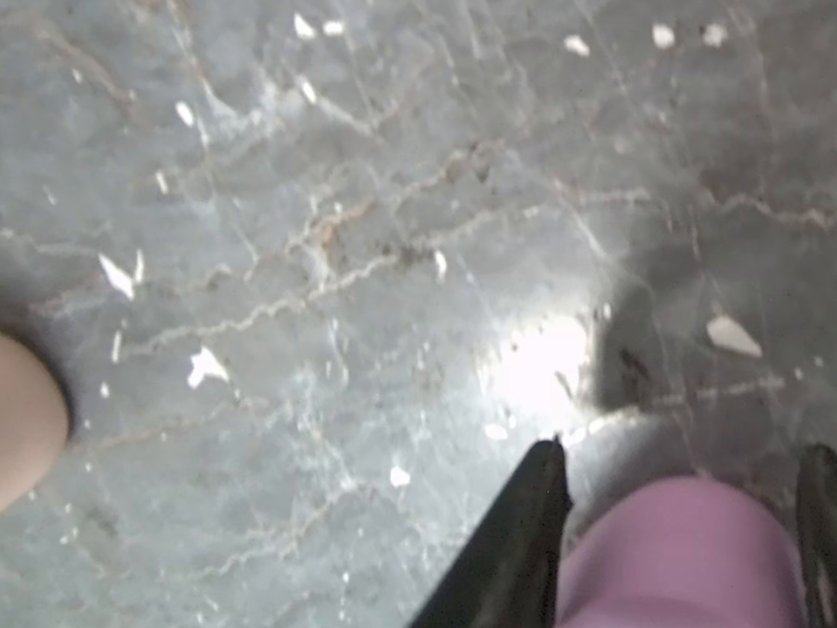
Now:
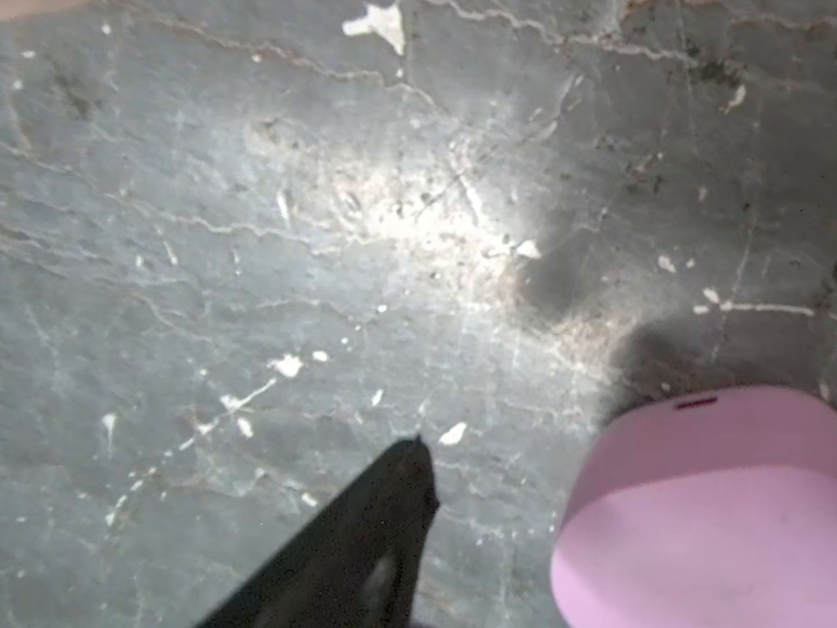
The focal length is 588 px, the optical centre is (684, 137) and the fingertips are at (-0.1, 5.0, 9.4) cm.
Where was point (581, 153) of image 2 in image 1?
[376, 379]
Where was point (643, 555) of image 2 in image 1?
out of view
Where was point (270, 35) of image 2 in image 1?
[159, 415]
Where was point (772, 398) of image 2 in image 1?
[644, 503]
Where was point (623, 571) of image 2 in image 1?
out of view
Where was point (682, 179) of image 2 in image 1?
[454, 355]
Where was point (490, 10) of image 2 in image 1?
[252, 312]
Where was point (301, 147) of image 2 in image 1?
[224, 482]
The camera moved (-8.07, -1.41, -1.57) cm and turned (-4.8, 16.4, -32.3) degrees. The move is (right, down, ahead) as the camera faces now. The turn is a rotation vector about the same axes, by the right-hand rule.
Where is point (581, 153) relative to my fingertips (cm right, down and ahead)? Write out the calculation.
In image 1: (376, 379)
Lens distortion: small
With the camera's turn undone = (376, 379) rotated by (4.8, -16.4, 32.3) degrees = (35, 79)
Disparity in x = 35 − 581 = -546 px
Pixels from centre = 35 − 684 = -649 px
Depth = (focal length × move right − pixels from centre × move ahead) / disparity = (588 × (-8.07) − (-649) × (-1.57)) / (-546) = (-4745.16 − 1018.93) / (-546) = -5764.09 / (-546) = 10.6 cm
Right of the camera = (x − centre x) × depth / focal length = (581 − 684) × 10.6 / 588 = -1.9 cm
Down from the camera = (y − centre y) × depth / focal length = (153 − 137) × 10.6 / 588 = 0.3 cm
Offset = (right, down, depth) − fingertips = (-1.9, 0.3, 10.6) − (-0.1, 5.0, 9.4) = (-1.8, -4.7, 1.2) cm
Between the fingers? no
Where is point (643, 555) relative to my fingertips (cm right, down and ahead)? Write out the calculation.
In image 1: out of view, so can't triangulate
Estimated depth ≈ 9.6 cm
Right of the camera ≈ -0.6 cm
Down from the camera ≈ 6.4 cm
Offset = (right, down, depth) − fingertips = (-0.6, 6.4, 9.6) − (-0.1, 5.0, 9.4) = (-0.5, 1.4, 0.2) cm
Between the fingers? maybe
